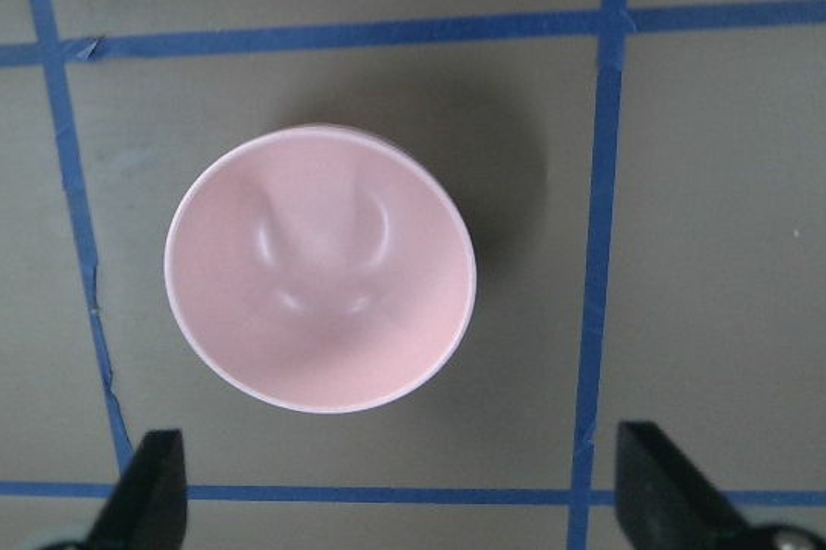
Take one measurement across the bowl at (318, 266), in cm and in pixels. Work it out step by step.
Physical size ≈ 11.9 cm
Edge pixels: (212, 164), (428, 380)
Apparent size = √((428 − 212)² + (380 − 164)²) = 305 px
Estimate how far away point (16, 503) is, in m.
0.394
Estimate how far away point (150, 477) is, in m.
0.124
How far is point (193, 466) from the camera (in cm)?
37.5
